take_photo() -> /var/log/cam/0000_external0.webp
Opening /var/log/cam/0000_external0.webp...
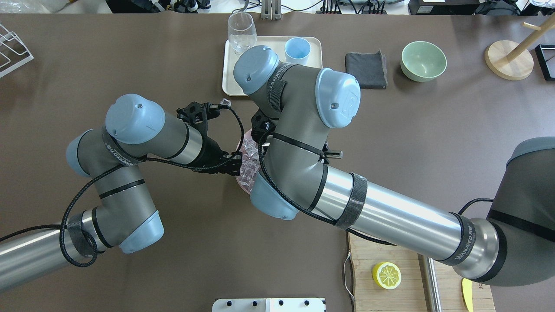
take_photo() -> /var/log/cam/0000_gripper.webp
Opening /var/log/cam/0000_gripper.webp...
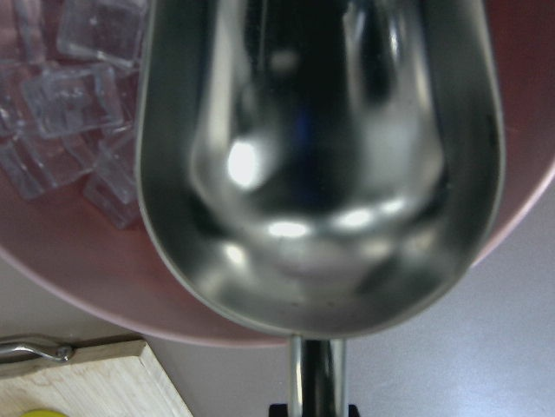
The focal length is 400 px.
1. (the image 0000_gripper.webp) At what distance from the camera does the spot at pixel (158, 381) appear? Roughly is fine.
~31 cm.
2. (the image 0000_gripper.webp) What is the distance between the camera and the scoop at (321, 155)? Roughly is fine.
~12 cm.
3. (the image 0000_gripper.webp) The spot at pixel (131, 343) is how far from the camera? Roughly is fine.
~31 cm.
